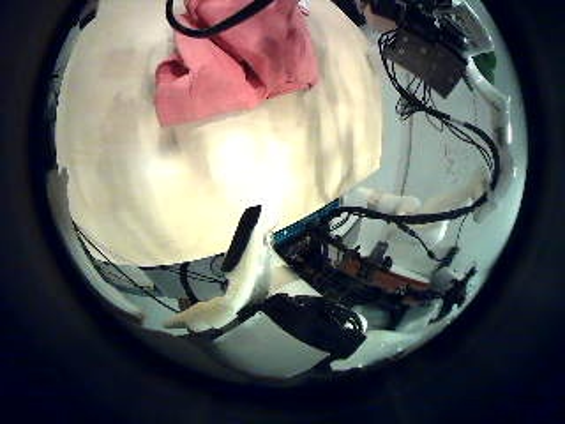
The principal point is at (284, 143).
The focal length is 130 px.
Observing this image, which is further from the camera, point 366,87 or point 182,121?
point 366,87

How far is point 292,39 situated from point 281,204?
309 millimetres

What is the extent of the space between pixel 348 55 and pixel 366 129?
0.311 meters

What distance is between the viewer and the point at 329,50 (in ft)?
1.111

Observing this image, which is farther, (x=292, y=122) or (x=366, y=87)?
(x=366, y=87)

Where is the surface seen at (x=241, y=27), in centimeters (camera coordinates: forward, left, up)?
(12.1, 5.2, 13.7)

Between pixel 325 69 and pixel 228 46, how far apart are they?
0.282 metres

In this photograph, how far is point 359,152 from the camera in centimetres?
48.8

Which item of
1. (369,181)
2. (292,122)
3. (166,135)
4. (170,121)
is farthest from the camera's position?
(369,181)

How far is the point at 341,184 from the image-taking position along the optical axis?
0.425 meters

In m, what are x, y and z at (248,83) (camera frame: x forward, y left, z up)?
(0.178, 0.052, 0.085)

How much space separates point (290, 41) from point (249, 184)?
244 mm

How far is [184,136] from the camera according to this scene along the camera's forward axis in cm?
16.2

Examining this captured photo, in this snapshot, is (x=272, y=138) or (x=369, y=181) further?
(x=369, y=181)

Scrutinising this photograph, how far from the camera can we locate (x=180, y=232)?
0.514ft

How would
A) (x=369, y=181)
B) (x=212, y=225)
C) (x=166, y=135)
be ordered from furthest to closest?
1. (x=369, y=181)
2. (x=212, y=225)
3. (x=166, y=135)

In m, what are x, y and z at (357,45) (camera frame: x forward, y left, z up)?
(0.460, -0.325, 0.438)

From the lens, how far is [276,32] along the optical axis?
14.6cm

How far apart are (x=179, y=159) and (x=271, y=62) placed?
0.186m

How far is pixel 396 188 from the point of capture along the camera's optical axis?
3.095 feet

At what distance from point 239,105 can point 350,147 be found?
0.398 m

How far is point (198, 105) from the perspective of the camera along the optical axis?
0.125m

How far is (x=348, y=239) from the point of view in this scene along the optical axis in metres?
1.041
